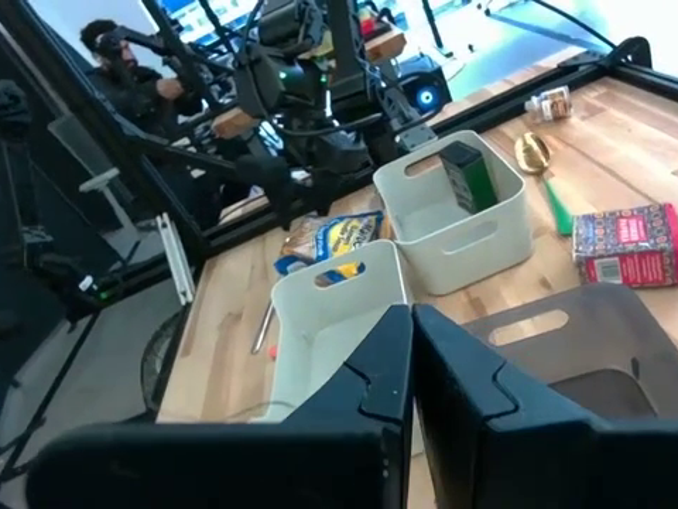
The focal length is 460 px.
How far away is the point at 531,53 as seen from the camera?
3210mm

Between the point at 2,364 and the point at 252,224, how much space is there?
272.7cm

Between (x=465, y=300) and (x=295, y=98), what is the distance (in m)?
0.298

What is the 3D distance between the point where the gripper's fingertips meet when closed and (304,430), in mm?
75

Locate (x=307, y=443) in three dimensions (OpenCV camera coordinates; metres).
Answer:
(-0.002, 0.014, 0.035)

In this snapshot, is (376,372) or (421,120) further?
(421,120)

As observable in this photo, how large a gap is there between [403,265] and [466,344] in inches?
14.02

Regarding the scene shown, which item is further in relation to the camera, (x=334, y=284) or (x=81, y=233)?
(x=81, y=233)

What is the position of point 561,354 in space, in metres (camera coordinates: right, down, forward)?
(0.166, 0.074, 0.331)

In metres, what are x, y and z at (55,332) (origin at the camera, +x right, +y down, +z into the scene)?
(-1.850, 0.515, 3.155)

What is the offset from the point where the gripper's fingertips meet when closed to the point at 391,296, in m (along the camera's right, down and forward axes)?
(0.037, 0.026, 0.376)

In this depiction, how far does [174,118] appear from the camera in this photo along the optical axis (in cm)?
195.2

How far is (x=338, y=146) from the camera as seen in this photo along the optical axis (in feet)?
1.867

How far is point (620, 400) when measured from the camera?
0.310 meters

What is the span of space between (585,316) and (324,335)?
0.915ft

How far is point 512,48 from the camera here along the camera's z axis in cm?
342.0

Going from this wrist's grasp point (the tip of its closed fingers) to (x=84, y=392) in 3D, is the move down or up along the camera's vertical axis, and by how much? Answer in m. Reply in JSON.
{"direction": "down", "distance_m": 0.676}

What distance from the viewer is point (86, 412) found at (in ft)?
7.389

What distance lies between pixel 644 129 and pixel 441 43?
3616mm

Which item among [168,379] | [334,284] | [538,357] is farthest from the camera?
[168,379]

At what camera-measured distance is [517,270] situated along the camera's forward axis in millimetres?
456

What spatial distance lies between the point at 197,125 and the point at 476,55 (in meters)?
2.690

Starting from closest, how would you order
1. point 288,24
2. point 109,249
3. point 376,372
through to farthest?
point 376,372 < point 288,24 < point 109,249

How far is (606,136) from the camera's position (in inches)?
22.19

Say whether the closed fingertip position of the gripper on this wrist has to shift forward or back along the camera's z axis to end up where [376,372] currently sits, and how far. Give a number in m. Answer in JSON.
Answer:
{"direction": "back", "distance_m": 0.036}

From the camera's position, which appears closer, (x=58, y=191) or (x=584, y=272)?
(x=584, y=272)

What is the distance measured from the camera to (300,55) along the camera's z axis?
0.546 metres
